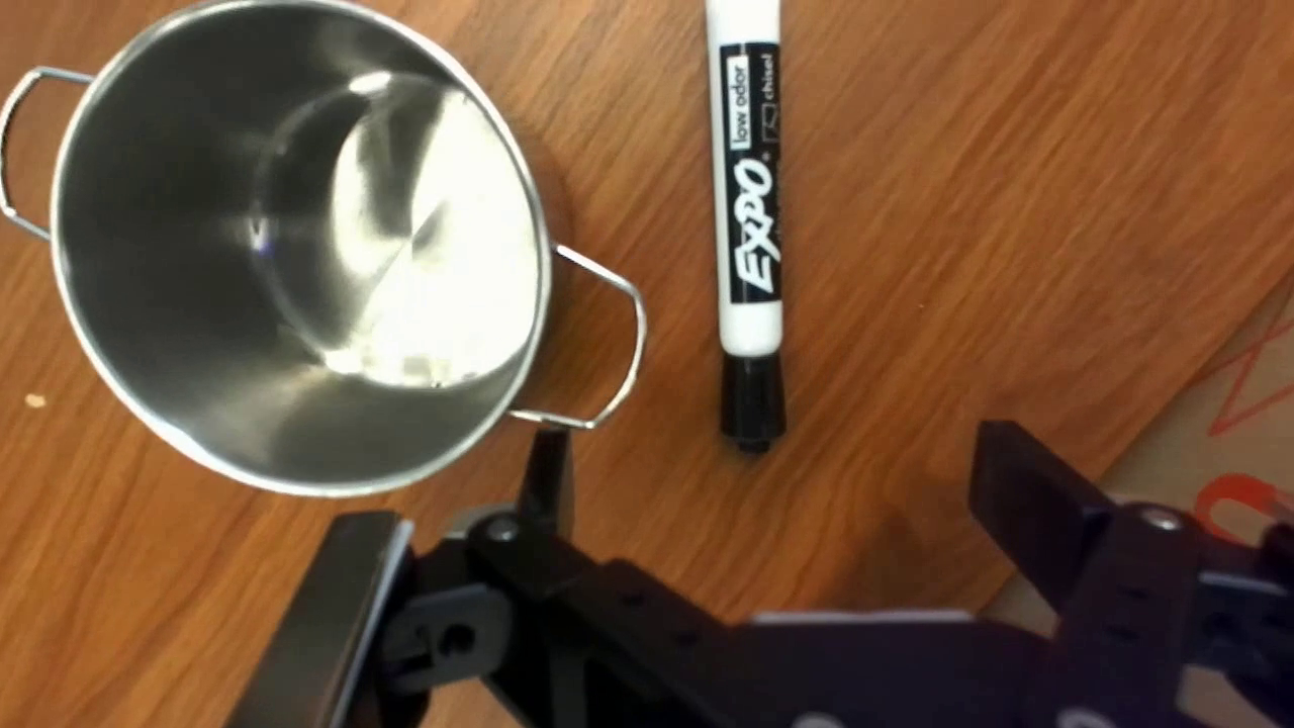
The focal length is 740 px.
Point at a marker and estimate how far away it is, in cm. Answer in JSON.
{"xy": [743, 327], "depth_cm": 20.0}
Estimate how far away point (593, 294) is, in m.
0.211
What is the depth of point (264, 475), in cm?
15.5
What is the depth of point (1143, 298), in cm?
20.6
